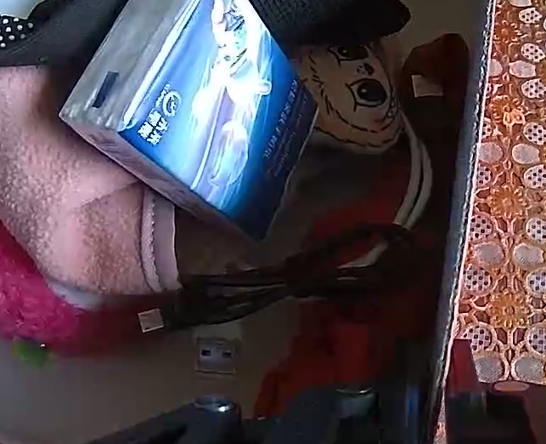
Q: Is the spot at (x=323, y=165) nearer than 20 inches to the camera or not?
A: Yes
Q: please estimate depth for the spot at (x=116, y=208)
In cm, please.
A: ~18.6 centimeters
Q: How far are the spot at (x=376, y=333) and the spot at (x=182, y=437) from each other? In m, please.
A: ~0.108 meters
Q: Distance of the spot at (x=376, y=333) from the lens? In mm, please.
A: ~181 millimeters
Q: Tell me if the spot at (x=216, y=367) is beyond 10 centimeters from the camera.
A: Yes
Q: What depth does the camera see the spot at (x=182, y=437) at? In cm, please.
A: ~8.1 centimeters
